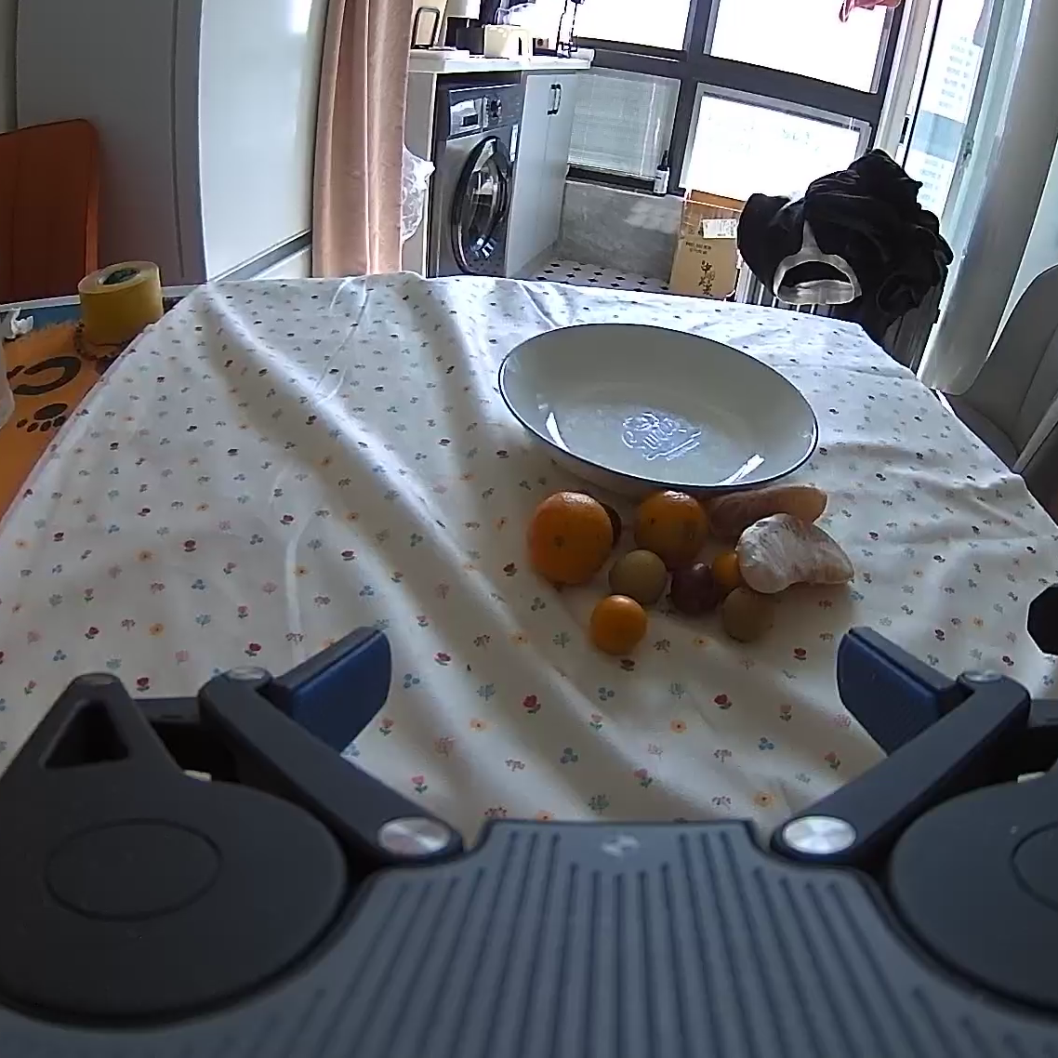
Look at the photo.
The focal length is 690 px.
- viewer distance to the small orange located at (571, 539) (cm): 32.4
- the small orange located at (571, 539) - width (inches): 1.6
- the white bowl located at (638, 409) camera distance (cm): 48.1
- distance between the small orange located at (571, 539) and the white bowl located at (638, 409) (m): 0.178
